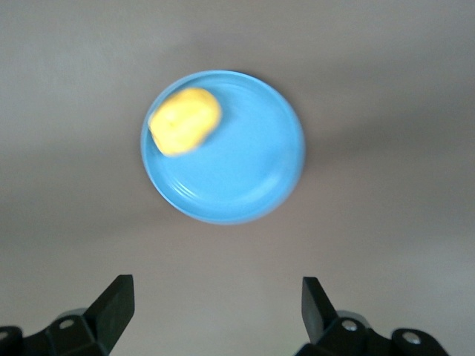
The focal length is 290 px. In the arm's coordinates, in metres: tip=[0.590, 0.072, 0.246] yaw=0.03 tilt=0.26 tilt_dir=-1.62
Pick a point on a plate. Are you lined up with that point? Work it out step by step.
Plate: at (231, 181)
Spot straight below the gripper: (232, 159)
Error right in the image ≈ -0.002 m
Error up in the image ≈ -0.031 m
Image right, in the arm's axes = (cos(yaw), sin(yaw)) = (cos(0.03), sin(0.03)) = (1.000, 0.030)
Image up, in the arm's axes = (-sin(yaw), cos(yaw)) = (-0.030, 1.000)
Move = error right × image right + error up × image up = -0.002 × (1.000, 0.030) + (-0.031) × (-0.030, 1.000) = (-0.001, -0.031) m
Target = tip + move = (0.590, 0.072) + (-0.001, -0.031) = (0.589, 0.041) m
Length of the move = √((-0.001)² + (-0.031)²) = 0.031 m
Lined up (within 0.02 m)? 0.031 ≥ 0.02, so no
